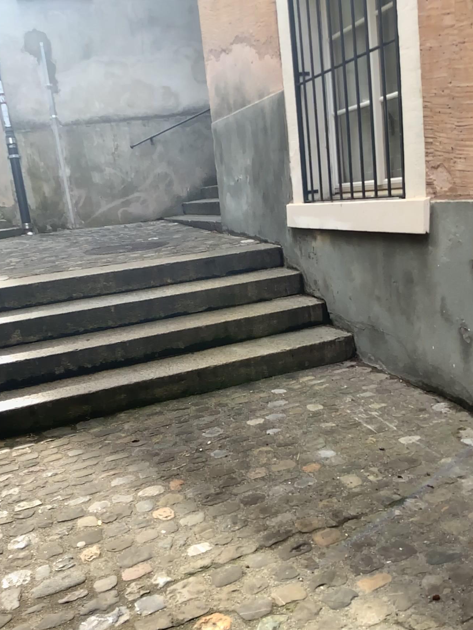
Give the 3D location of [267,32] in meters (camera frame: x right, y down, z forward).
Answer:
(0.22, -1.98, 4.00)

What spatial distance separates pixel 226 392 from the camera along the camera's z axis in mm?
3080

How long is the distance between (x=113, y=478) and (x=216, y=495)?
46cm

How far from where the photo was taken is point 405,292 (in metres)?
2.83

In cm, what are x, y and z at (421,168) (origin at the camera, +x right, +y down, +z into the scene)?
(83, -66, 257)

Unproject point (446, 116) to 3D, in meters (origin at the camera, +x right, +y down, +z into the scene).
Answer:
(0.86, -0.82, 2.35)

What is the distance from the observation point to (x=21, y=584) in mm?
1702

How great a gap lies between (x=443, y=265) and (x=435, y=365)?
0.49m

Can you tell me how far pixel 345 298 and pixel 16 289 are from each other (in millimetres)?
2076

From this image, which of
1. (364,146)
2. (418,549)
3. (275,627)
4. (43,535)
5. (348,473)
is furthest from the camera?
(364,146)

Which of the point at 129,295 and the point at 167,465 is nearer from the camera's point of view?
the point at 167,465

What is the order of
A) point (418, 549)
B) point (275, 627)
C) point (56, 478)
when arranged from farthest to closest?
point (56, 478), point (418, 549), point (275, 627)

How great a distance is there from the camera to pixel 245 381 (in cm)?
322

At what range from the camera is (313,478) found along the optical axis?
2.12 metres

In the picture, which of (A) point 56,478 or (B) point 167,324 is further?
(B) point 167,324

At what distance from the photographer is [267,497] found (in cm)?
202

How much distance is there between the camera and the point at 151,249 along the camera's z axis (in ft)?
14.5

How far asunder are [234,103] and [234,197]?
30.3 inches

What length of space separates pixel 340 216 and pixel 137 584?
216 centimetres

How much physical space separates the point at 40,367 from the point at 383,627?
7.58 ft

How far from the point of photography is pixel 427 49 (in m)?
2.37

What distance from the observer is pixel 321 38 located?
11.6ft

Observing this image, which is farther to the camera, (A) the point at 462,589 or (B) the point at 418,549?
(B) the point at 418,549
